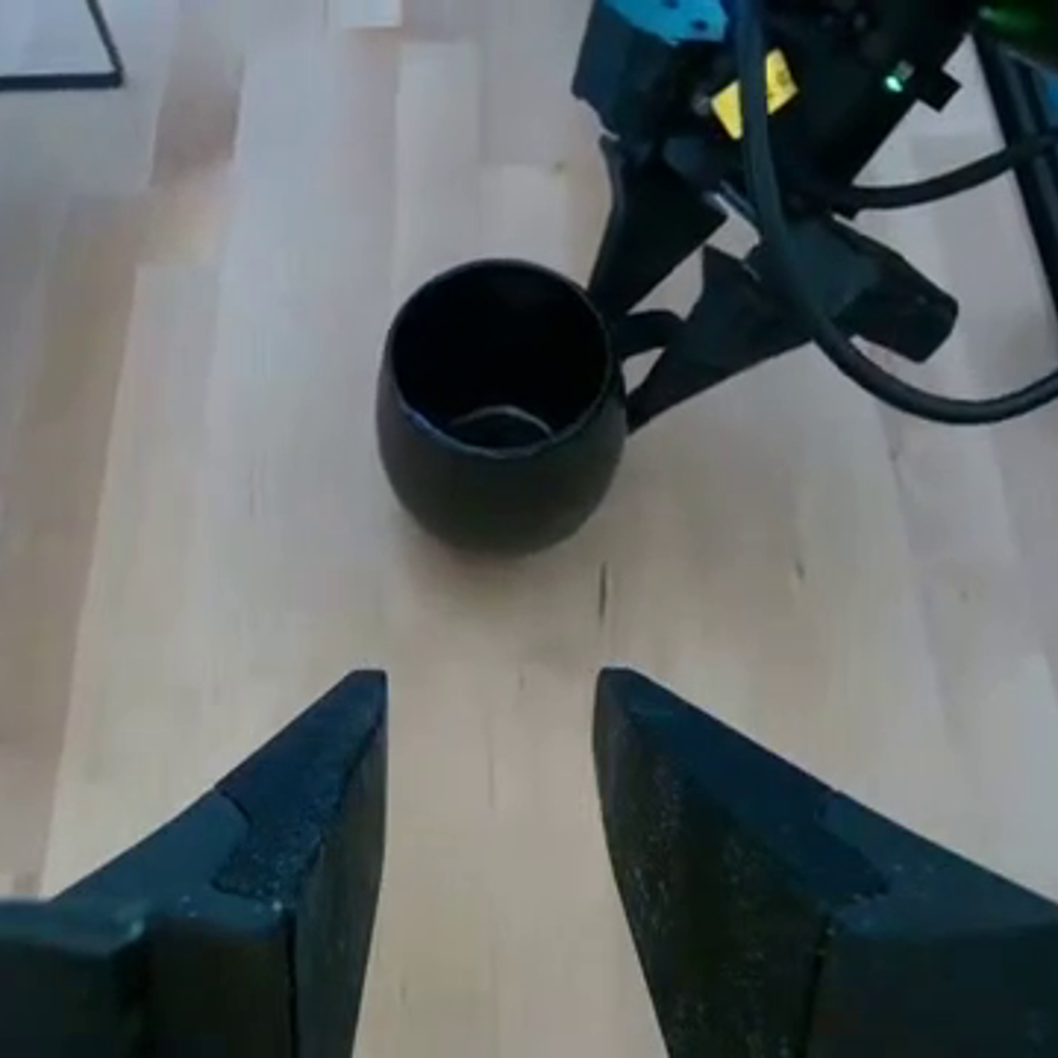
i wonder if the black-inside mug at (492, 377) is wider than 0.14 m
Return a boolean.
false
